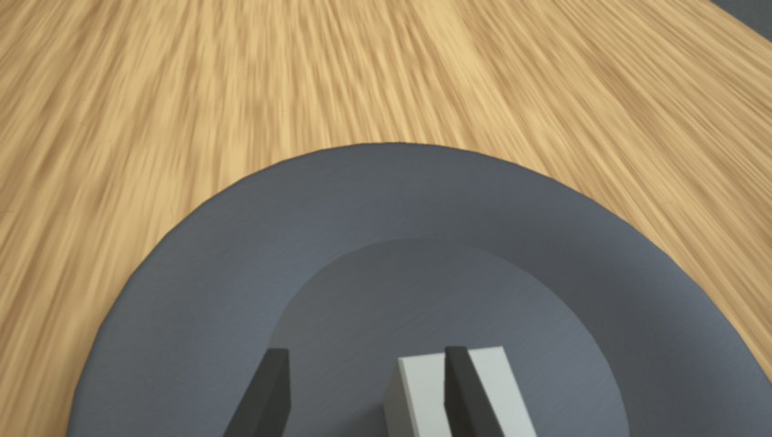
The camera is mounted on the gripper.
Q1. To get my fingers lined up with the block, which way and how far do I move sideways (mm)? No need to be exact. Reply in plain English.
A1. Approximately 16 mm right.

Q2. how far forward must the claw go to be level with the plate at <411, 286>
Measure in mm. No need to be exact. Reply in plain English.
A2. 85 mm in the pointing direction.

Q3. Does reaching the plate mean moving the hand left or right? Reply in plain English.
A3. Looks like right.

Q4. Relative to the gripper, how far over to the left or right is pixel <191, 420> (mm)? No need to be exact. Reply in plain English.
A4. It comes to 54 mm left.

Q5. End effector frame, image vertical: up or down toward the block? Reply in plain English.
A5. Down, toward the block.

